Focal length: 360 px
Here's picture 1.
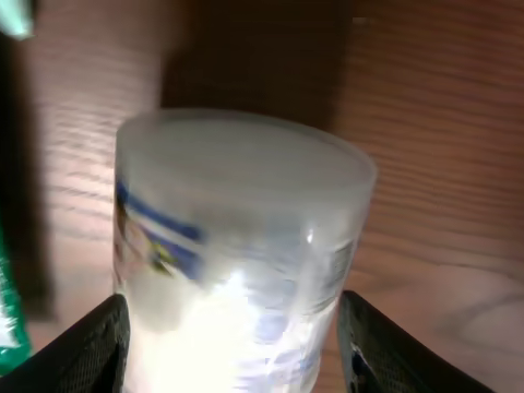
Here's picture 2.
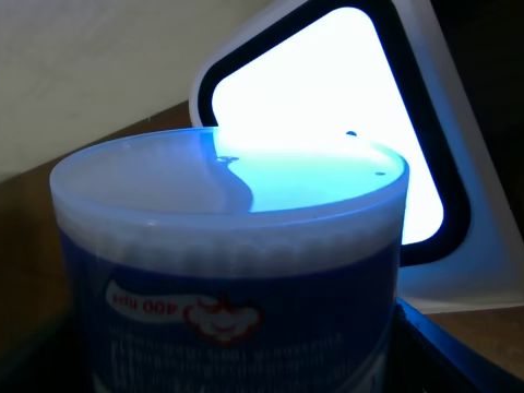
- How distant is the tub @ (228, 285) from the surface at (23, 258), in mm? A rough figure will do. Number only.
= 459
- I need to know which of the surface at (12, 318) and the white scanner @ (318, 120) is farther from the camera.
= surface at (12, 318)
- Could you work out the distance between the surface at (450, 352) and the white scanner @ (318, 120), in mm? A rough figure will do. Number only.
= 73
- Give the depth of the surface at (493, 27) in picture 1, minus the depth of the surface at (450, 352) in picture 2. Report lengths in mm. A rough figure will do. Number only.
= 77
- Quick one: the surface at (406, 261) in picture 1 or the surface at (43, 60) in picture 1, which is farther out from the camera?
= surface at (406, 261) in picture 1
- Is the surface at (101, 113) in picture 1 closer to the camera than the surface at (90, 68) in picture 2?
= Yes
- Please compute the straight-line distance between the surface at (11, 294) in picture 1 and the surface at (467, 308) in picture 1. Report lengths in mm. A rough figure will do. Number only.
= 237
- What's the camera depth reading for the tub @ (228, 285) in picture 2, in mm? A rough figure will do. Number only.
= 57
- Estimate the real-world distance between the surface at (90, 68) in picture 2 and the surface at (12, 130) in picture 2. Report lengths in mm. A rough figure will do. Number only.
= 152
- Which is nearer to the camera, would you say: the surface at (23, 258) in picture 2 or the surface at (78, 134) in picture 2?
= surface at (78, 134) in picture 2
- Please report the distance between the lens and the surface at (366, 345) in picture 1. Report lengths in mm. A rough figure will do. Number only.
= 77
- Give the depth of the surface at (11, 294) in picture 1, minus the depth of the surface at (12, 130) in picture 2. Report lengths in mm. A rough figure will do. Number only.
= -166
